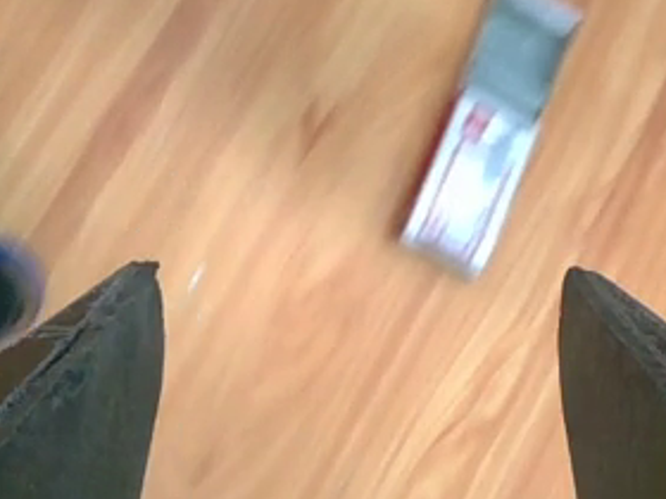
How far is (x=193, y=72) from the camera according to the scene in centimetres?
39.5

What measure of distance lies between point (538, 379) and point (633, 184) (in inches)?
3.92

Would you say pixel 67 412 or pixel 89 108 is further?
pixel 89 108

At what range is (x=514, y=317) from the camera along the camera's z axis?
443 millimetres

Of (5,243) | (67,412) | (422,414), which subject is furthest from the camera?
(422,414)

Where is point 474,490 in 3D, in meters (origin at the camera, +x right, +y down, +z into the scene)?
(0.059, 0.100, 0.437)

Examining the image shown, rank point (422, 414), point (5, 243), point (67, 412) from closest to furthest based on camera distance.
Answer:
point (67, 412), point (5, 243), point (422, 414)

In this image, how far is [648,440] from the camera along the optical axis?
103 mm

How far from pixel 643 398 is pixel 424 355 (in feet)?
1.070

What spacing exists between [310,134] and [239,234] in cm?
4.9

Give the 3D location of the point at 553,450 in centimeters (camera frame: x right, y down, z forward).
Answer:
(9.5, 8.6, 44.9)

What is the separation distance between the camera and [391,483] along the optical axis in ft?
1.391

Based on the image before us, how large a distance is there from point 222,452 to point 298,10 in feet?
0.575

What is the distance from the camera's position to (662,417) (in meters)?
0.098

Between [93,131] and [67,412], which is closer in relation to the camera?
[67,412]

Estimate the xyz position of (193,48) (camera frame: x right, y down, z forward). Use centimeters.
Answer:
(-5.3, -7.8, 39.4)

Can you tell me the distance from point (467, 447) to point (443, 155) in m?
0.123

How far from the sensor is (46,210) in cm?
37.7

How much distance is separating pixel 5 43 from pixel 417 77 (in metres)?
0.164

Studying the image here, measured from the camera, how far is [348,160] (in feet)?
1.365

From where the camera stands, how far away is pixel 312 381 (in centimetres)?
41.2

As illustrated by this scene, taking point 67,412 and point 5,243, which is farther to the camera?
point 5,243

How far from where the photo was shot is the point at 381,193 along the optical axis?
16.58 inches
